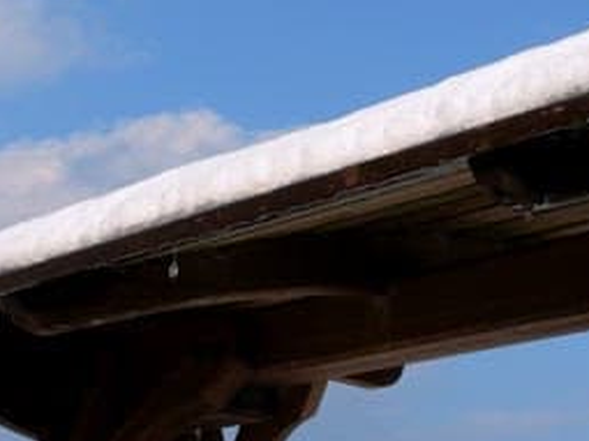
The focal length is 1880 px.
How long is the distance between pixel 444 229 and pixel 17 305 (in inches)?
44.7

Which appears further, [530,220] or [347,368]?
[347,368]

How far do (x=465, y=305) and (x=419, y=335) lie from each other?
21 cm

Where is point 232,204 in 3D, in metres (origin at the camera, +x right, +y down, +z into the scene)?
(-0.13, -0.03, 3.79)

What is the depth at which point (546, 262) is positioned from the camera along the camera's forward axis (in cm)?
481

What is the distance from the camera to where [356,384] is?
20.9 feet

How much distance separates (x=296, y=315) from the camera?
5.65m

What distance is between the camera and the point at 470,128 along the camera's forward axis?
321 centimetres

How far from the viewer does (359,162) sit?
343 cm

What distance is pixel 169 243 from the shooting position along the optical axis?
3991 mm

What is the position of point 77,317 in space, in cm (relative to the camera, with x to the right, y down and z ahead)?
(-56, 25, 485)

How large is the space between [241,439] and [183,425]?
0.56 meters

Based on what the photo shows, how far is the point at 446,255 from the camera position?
511 centimetres

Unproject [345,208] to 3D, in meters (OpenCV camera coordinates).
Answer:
(0.12, -0.03, 4.36)

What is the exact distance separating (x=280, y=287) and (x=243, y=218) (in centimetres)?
102

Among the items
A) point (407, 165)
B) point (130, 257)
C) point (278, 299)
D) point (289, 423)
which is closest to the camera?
point (407, 165)

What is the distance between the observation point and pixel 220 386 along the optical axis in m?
5.70

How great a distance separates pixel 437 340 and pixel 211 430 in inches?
57.1

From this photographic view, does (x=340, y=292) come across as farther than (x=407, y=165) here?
Yes

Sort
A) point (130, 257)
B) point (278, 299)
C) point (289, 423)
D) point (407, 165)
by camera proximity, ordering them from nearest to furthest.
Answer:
point (407, 165) → point (130, 257) → point (278, 299) → point (289, 423)

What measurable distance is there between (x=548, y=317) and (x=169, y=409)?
4.69ft

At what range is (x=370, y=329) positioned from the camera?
536cm

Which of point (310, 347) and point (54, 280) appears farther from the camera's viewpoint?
point (310, 347)
